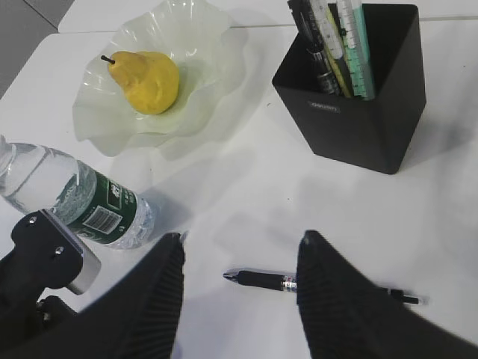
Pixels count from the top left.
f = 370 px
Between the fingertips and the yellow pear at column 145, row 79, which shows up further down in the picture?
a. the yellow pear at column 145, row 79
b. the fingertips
b. the fingertips
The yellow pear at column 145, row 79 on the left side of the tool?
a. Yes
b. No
a. Yes
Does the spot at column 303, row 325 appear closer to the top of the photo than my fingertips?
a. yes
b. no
b. no
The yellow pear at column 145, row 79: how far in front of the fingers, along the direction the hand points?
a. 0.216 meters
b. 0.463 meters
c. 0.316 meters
c. 0.316 meters
